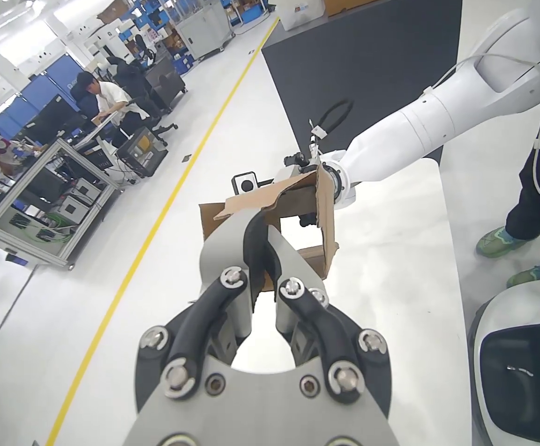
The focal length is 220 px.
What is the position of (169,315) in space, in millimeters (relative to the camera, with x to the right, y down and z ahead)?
(-694, 638, 1474)

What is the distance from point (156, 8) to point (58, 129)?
5.750 m

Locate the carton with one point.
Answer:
[326,213]

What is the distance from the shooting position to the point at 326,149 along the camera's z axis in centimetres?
129.2

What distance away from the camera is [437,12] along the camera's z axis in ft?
2.335

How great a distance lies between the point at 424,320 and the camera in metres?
0.403

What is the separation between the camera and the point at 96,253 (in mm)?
2305

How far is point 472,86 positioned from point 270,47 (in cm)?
91.1

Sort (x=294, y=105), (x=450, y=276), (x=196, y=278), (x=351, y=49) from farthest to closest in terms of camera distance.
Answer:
(x=196, y=278), (x=294, y=105), (x=351, y=49), (x=450, y=276)

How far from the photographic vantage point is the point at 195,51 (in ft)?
16.905

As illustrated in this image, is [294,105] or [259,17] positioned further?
[259,17]

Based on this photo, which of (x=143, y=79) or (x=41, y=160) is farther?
(x=143, y=79)

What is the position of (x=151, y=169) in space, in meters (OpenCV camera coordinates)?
(-1.505, -0.678, 2.773)

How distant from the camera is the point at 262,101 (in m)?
2.656

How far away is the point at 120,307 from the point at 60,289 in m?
1.210

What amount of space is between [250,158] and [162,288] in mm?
1343

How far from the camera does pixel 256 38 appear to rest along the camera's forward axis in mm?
4483

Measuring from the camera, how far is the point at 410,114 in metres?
0.330
